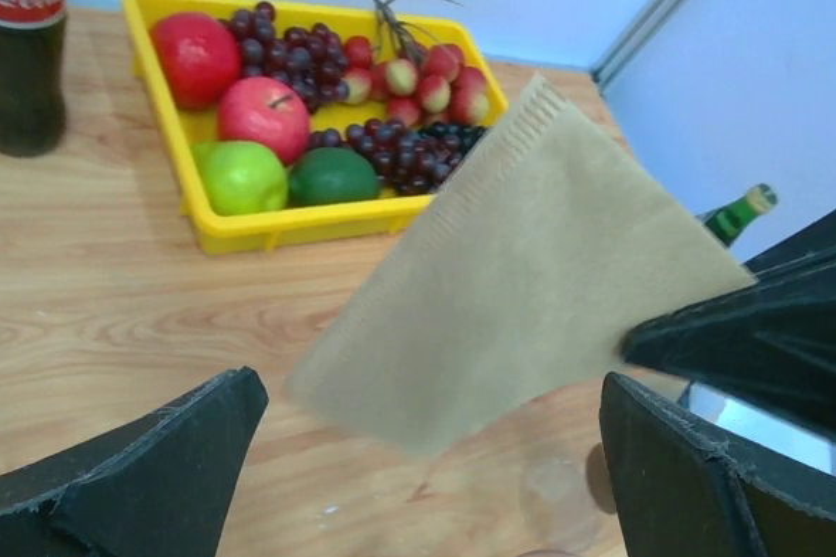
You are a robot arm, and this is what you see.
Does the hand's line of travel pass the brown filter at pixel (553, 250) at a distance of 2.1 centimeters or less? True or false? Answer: false
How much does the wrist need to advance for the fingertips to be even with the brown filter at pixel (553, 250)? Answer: 3.4 centimeters
